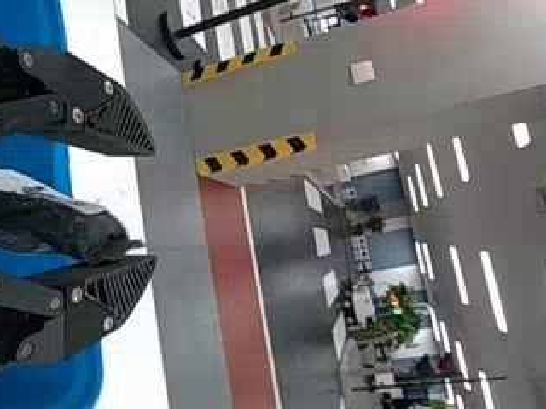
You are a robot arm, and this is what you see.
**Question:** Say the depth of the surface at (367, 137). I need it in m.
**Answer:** About 2.34 meters.

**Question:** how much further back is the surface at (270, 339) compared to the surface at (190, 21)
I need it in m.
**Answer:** 0.46 meters more distance.

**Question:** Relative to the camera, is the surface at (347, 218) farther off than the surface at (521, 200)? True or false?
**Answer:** True

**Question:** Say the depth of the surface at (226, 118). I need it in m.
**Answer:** Its depth is about 2.42 meters.

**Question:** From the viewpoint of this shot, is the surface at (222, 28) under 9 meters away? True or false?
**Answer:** True

